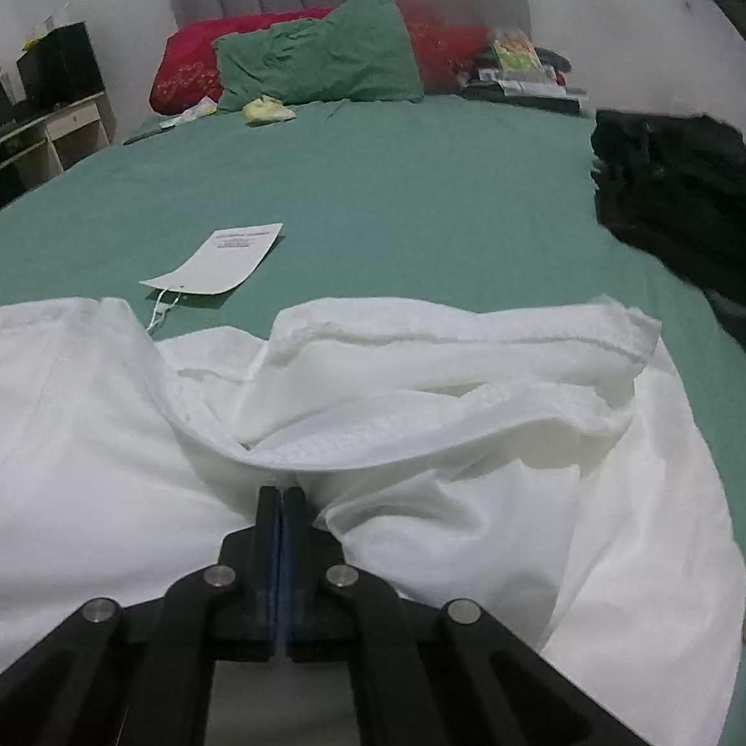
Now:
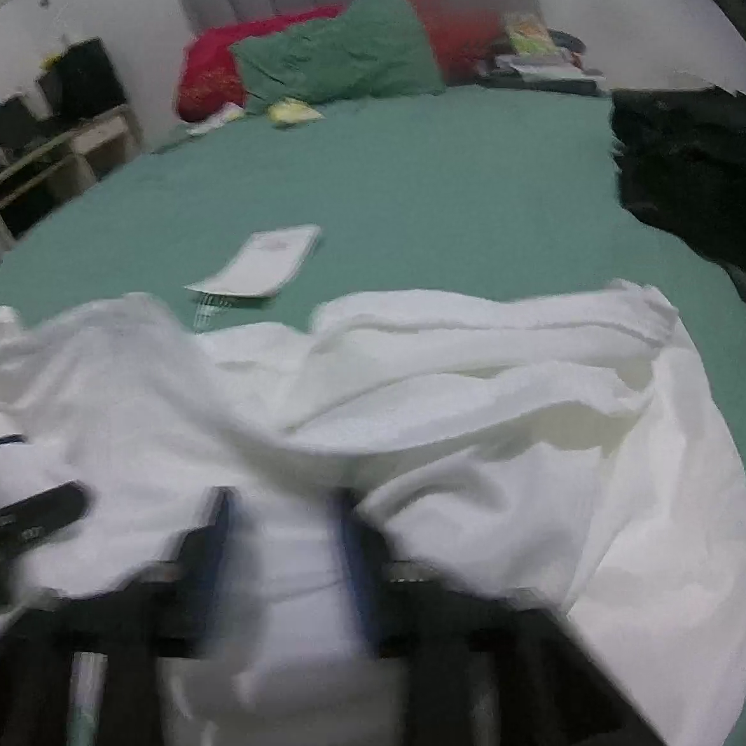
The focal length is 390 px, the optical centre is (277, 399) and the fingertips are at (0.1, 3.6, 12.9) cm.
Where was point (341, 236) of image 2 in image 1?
[305, 236]
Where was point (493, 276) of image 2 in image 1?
[469, 284]
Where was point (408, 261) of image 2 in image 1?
[376, 265]
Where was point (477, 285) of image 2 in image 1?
[454, 294]
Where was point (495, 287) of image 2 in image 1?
[472, 297]
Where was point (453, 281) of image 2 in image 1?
[429, 289]
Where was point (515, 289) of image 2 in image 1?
[493, 301]
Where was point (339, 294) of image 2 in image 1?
[303, 299]
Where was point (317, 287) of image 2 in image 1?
[277, 288]
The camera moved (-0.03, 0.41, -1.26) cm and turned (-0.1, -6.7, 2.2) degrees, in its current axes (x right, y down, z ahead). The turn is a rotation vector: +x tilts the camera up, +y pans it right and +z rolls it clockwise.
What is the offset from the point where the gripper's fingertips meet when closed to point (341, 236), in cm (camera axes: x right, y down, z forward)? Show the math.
Same point in image 1: (305, 236)
Lens distortion: small
Corrected for the turn = (305, 236) rotated by (0.1, 6.7, -2.2) degrees = (345, 231)
Disparity in y = 231 − 236 = -5 px, too small to triangulate
Estimated depth ≈ 27.3 cm
Right of the camera ≈ 4.8 cm
Down from the camera ≈ -12.2 cm
From the fingertips = (right, down, depth) − fingertips = (4.8, -12.2, 27.3) − (0.1, 3.6, 12.9) = (4.7, -15.8, 14.4) cm
Between the fingers? no
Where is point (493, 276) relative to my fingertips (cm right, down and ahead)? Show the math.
Same point in image 1: (469, 284)
Lens distortion: too large to triangulate
Estimated depth ≈ 20.6 cm
Right of the camera ≈ 13.3 cm
Down from the camera ≈ -7.6 cm
From the fingertips = (right, down, depth) − fingertips = (13.3, -7.6, 20.6) − (0.1, 3.6, 12.9) = (13.2, -11.2, 7.7) cm
Between the fingers? no
